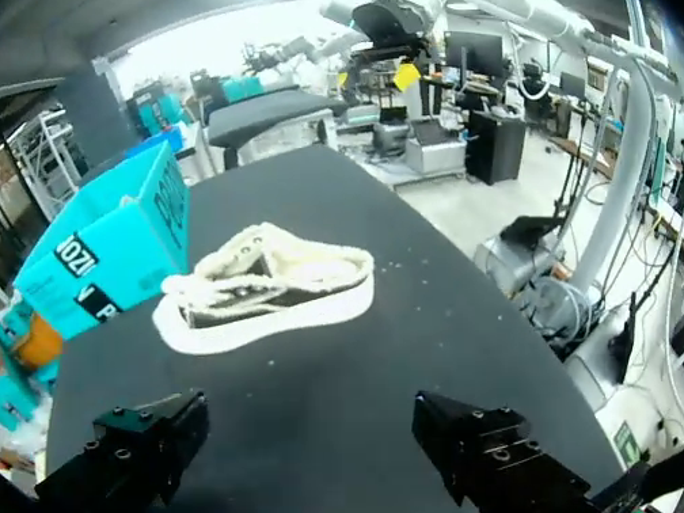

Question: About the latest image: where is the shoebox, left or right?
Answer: Left.

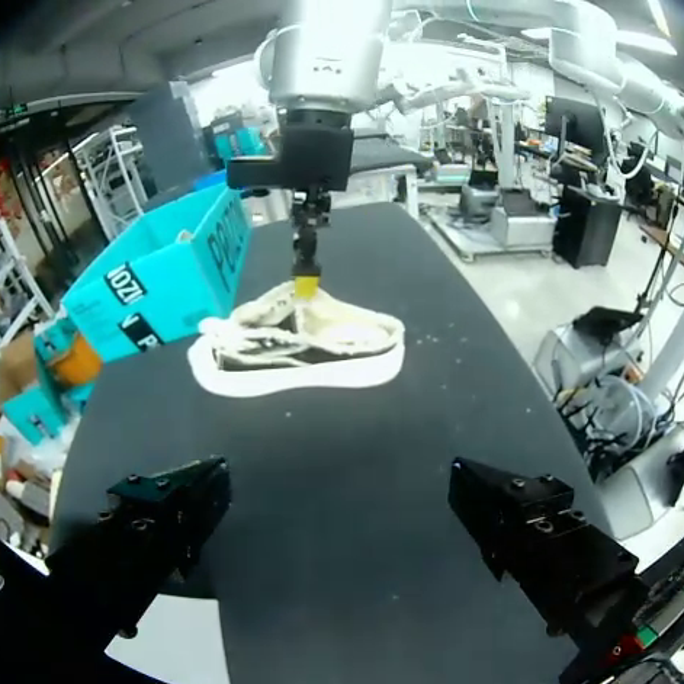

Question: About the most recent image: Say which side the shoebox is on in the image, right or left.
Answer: Left.

